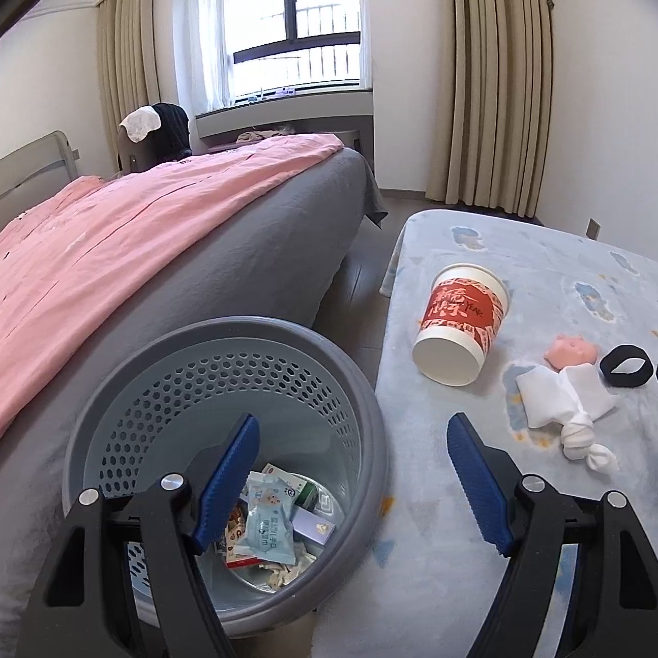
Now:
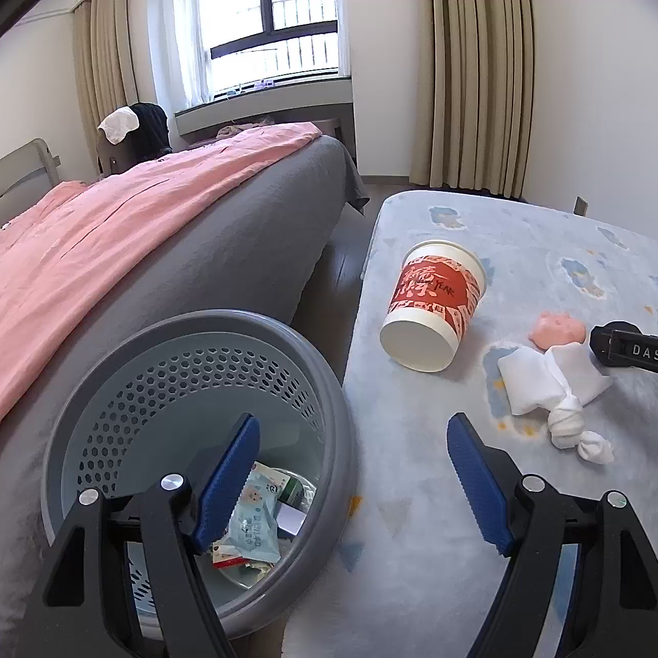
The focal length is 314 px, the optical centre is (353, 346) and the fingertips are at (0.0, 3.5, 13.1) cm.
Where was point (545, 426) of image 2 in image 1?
[558, 438]
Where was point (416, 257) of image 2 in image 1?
[447, 279]
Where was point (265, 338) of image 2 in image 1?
[298, 346]
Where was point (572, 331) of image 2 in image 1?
[584, 352]
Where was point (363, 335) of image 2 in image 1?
[393, 348]
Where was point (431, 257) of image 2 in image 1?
[461, 280]
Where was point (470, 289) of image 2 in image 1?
[495, 311]
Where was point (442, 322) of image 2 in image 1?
[472, 340]
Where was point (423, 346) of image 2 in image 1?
[453, 362]
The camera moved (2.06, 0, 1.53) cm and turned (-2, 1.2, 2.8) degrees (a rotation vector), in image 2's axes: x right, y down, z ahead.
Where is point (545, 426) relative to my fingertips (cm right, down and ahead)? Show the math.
Match in image 1: (558, 438)
Lens distortion: too large to triangulate
Depth ≈ 18.5 cm
Right of the camera ≈ 13.5 cm
Down from the camera ≈ 5.6 cm
From the fingertips = (right, down, depth) − fingertips = (13.5, 5.6, 18.5) − (0.0, 3.5, 13.1) = (13.5, 2.1, 5.4) cm
Would closing now pinch that exact spot? no
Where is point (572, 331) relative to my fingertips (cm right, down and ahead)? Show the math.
Match in image 1: (584, 352)
Lens distortion: too large to triangulate
Depth ≈ 21.1 cm
Right of the camera ≈ 18.0 cm
Down from the camera ≈ -1.3 cm
From the fingertips = (right, down, depth) − fingertips = (18.0, -1.3, 21.1) − (0.0, 3.5, 13.1) = (18.0, -4.8, 8.0) cm
Would closing now pinch that exact spot? no
